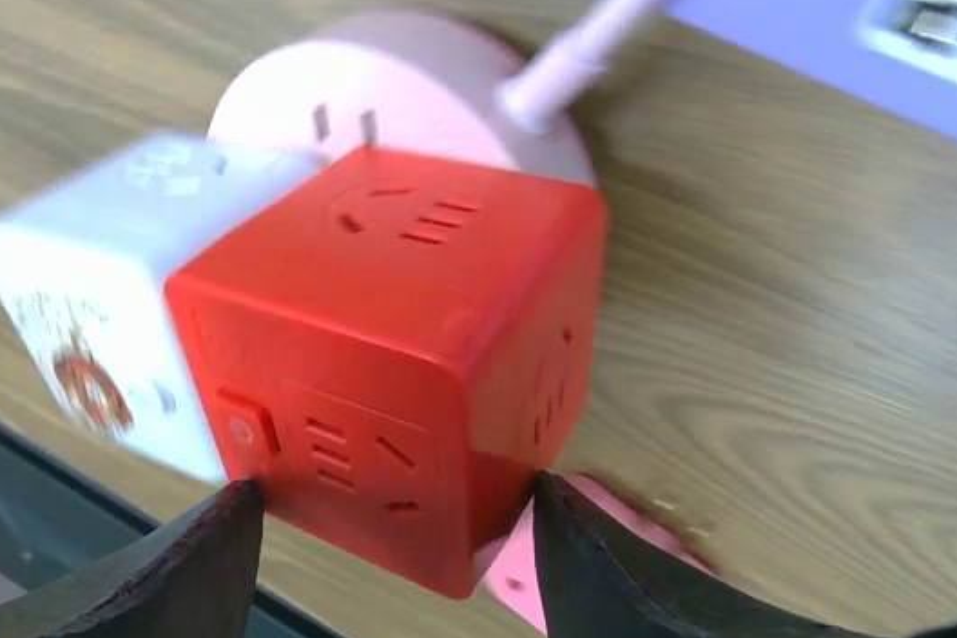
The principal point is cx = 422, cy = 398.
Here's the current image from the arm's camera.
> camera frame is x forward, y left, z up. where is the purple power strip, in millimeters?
[116, -61, 63]
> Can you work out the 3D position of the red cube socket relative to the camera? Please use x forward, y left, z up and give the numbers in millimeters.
[103, 5, 9]
